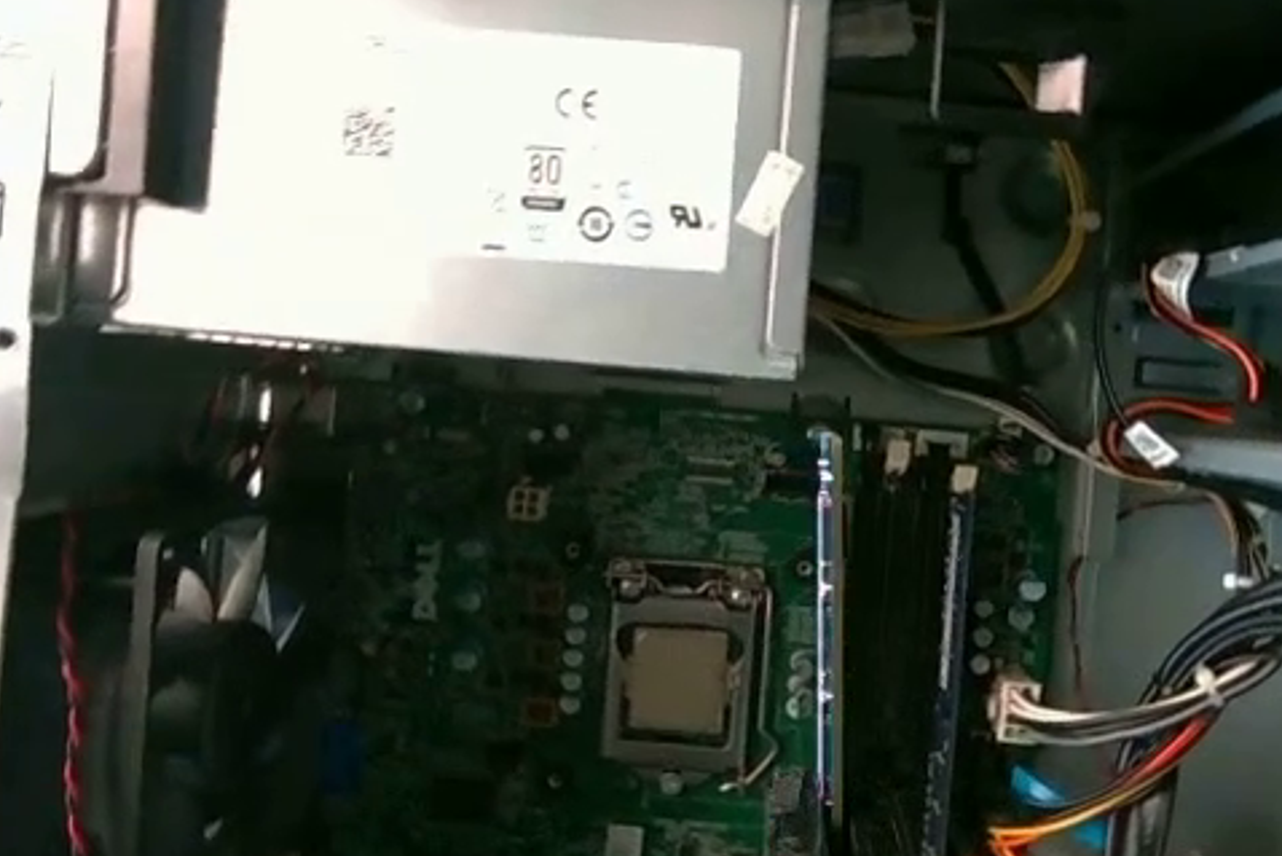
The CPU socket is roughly 4.5 centimetres across.
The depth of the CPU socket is 33.8 centimetres.
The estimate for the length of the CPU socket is 6.5 centimetres.
